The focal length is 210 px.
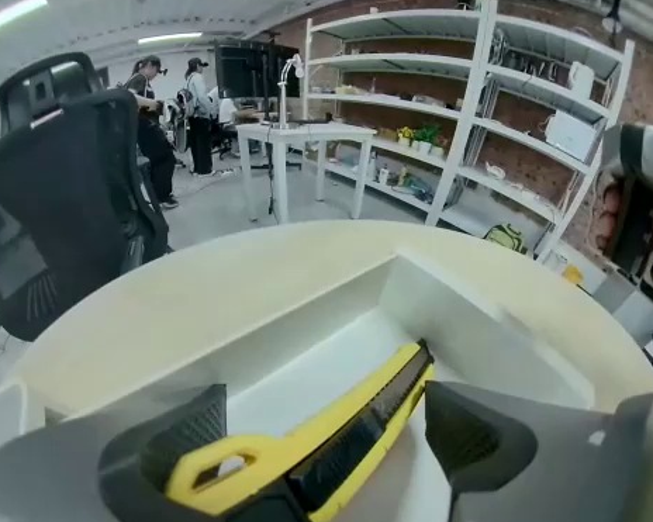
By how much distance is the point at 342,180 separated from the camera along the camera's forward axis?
2729 mm

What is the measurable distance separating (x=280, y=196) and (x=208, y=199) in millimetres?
1370

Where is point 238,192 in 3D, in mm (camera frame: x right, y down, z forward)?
(-983, -788, 2269)

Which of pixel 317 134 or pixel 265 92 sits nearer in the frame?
pixel 317 134

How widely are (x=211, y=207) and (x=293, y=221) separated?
2.911ft

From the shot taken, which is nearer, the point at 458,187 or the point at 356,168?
the point at 458,187

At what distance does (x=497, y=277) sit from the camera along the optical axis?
0.770 feet

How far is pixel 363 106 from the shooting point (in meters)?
2.47

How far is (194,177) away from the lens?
270.0 centimetres

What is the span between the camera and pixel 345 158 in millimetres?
2889

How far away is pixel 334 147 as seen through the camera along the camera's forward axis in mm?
3049

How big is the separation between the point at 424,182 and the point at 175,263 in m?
2.48

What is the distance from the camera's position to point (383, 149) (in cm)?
244.7

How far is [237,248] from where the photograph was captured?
0.24m

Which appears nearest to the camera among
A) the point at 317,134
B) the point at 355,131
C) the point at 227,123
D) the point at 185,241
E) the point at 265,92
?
the point at 317,134

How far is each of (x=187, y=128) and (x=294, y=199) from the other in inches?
71.77

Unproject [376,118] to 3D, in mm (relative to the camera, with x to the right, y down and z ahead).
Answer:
(620, -1811, 2430)

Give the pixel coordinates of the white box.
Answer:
[472, 308]
